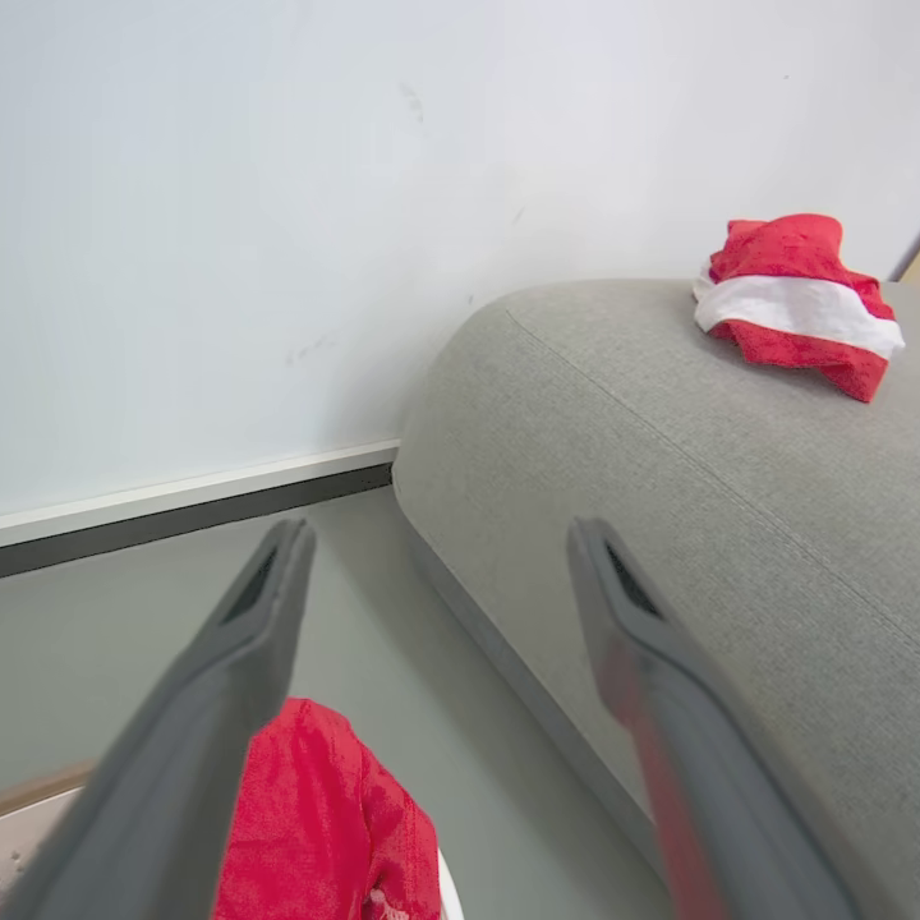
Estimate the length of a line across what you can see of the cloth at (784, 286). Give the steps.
Physical span ≈ 14.5 cm
Edges: (720, 250), (897, 349)
Apparent span = sqrt((897 - 720)^2 + (349 - 250)^2) = 203 px
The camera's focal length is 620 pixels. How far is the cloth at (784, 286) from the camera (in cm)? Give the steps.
Distance = focal length * physical span / apparent span = 620 * 14.5 / 203 = 44.3 cm
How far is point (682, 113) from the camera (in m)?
0.69
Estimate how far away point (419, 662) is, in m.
0.62
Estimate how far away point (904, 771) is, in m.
0.32
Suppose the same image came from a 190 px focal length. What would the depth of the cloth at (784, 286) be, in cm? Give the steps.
Distance = focal length * physical span / apparent span = 190 * 14.5 / 203 = 13.6 cm
